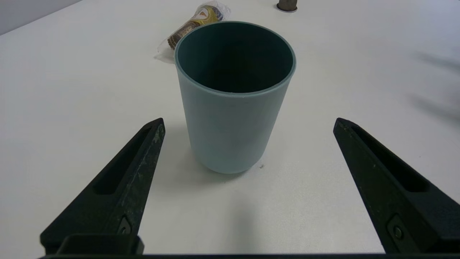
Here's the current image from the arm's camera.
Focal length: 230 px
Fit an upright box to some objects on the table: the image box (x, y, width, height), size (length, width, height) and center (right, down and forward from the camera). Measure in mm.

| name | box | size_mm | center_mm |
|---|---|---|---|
| gray-green plastic cup | [174, 22, 122, 151] | [70, 69, 102] | [1, -13, 177] |

